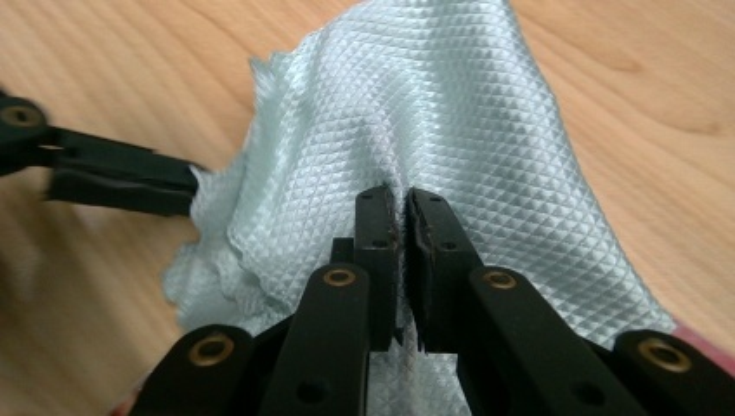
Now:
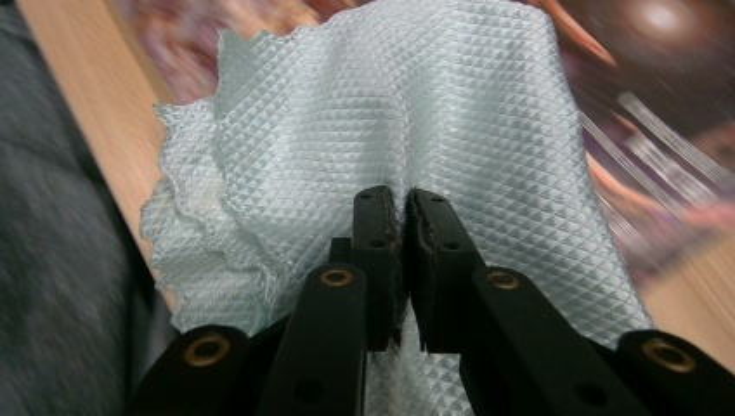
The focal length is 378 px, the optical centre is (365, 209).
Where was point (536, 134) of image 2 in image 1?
moved
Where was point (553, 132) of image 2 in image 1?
moved
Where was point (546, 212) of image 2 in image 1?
moved
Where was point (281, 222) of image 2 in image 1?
moved
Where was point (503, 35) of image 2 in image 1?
moved
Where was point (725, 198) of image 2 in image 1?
out of view
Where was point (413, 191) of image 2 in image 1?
moved
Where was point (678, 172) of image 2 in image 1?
out of view
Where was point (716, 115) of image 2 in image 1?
out of view
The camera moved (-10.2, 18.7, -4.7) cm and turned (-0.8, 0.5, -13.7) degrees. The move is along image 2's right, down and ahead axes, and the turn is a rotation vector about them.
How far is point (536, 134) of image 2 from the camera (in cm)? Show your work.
Match in image 1: it moved, so can't triangulate
Depth ≈ 9.4 cm
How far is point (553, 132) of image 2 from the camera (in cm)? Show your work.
Match in image 1: it moved, so can't triangulate
Depth ≈ 9.3 cm
